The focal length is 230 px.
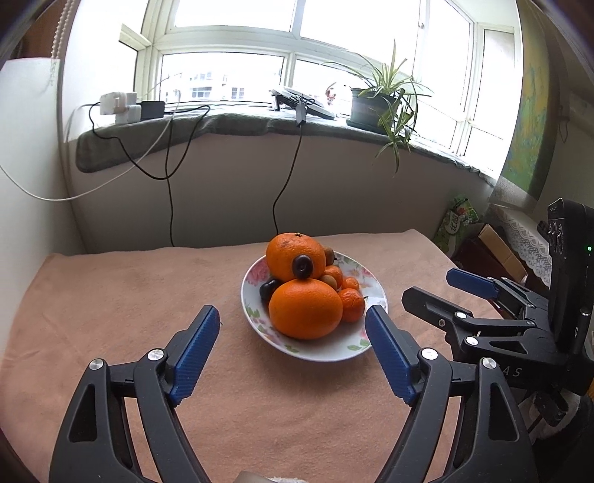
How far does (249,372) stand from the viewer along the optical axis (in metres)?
0.206

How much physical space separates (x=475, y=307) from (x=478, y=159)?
191.7 centimetres

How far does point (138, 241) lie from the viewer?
17.50 inches

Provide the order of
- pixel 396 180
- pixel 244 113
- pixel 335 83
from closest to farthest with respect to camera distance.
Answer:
pixel 244 113 → pixel 396 180 → pixel 335 83

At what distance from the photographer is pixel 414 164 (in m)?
0.576

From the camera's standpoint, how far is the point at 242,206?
1.588 ft

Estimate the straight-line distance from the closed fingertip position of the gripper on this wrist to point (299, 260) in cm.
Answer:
10.4

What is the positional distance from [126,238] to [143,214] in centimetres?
8.4

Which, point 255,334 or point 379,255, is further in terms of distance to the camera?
point 379,255

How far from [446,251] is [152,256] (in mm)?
963

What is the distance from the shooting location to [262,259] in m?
0.303

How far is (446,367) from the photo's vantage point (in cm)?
6.0

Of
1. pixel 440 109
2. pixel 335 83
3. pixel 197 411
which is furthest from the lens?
pixel 440 109

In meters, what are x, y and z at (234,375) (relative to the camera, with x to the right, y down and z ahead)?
(-0.059, 0.130, 0.200)

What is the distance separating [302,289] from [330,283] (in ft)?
0.198

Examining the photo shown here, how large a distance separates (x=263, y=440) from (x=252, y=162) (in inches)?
17.85

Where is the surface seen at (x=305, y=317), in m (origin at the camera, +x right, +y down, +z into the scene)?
(0.012, 0.068, 0.212)

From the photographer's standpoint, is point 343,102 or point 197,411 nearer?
point 197,411

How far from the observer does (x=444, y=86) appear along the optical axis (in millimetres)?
1167

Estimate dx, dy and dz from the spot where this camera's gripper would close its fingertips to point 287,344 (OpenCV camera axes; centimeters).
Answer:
(-0.5, 6.2, 8.3)

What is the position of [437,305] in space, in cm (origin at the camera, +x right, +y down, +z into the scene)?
(9.5, 3.8, 12.5)

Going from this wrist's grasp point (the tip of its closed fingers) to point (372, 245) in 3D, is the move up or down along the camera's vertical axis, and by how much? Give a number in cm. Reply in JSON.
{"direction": "up", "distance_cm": 3.9}

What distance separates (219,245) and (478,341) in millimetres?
519

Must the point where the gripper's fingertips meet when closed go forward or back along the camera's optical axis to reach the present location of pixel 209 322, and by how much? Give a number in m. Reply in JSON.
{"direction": "back", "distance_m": 0.031}

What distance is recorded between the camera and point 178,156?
378mm

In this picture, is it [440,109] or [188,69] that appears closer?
[188,69]

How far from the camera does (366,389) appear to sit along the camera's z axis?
19.8 cm
